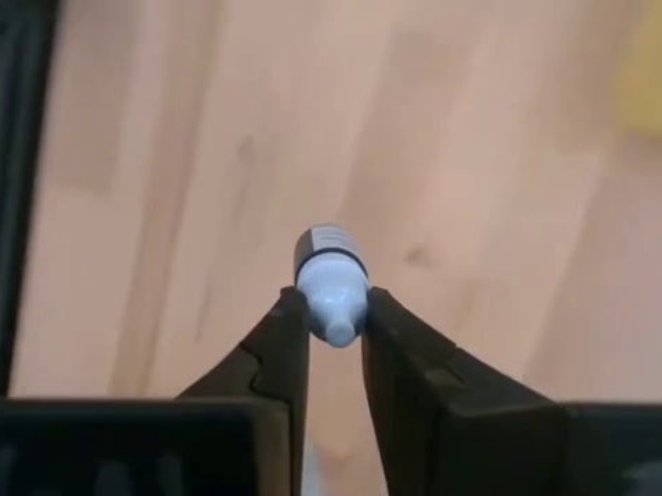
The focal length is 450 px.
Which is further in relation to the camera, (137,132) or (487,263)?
(487,263)

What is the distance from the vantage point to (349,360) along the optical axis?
0.936 feet

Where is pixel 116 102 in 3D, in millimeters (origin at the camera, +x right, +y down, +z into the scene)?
(-127, -86, 251)

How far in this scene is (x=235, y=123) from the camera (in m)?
0.256

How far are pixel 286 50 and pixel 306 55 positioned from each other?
0.012 metres

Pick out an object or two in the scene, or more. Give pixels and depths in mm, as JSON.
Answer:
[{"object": "small bottle", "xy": [331, 287], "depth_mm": 99}]

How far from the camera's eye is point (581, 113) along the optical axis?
10.45 inches

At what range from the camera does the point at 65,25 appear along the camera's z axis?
0.243m

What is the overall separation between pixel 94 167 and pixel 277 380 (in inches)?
9.62

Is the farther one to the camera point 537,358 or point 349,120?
point 537,358

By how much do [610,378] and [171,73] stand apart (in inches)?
12.87

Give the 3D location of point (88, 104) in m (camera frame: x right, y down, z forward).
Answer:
(-0.143, -0.085, 0.250)

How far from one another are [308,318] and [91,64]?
0.236 metres

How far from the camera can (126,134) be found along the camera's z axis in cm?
25.4

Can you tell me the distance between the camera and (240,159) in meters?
0.260

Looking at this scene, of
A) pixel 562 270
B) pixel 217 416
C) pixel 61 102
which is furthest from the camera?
pixel 562 270

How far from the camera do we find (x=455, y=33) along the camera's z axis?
0.254 metres

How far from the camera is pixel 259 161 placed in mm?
261
